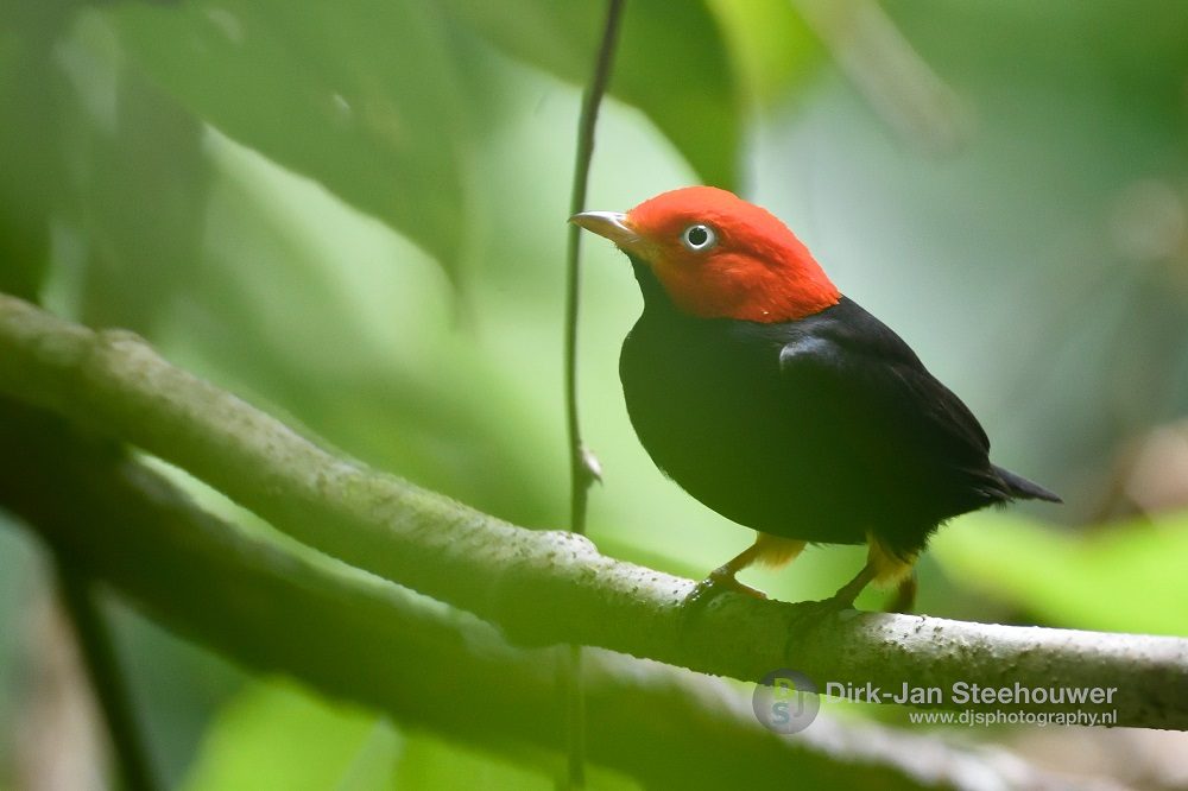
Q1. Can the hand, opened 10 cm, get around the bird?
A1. yes

